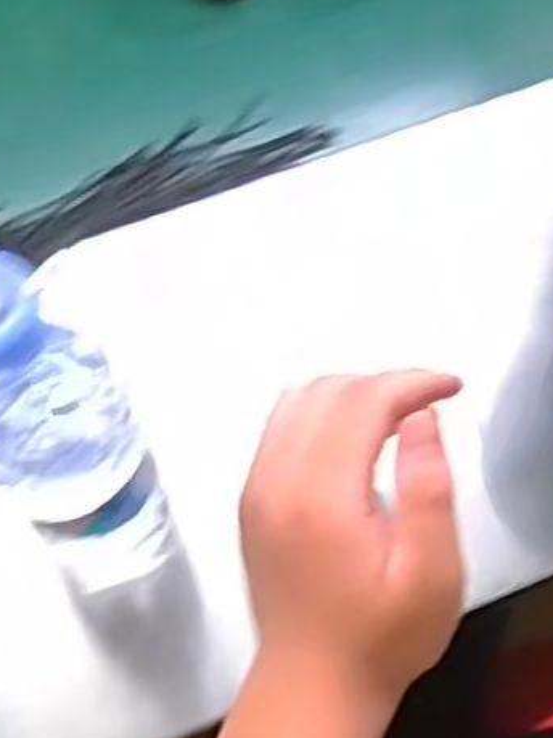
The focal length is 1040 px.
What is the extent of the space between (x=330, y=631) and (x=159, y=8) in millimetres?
419

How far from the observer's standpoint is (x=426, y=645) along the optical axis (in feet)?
1.28

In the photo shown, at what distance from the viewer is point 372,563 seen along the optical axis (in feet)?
1.24

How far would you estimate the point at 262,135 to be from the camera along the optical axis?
1.922ft

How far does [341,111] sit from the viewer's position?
58.4cm

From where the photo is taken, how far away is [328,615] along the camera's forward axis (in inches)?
15.13

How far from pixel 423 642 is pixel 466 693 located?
0.19 metres

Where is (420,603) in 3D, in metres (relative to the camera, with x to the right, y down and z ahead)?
(0.053, 0.087, 0.379)

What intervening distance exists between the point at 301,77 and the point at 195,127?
0.226 feet

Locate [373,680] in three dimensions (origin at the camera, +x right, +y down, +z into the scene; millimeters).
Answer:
(37, 119, 391)

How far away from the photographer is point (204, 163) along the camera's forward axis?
0.58 metres

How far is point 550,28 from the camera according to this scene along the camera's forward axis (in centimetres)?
57.7

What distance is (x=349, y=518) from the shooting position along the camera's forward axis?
0.38 m

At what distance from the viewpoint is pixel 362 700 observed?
0.39 metres

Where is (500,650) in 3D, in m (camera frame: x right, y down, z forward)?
(0.125, 0.157, 0.571)

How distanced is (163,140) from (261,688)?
0.31 meters
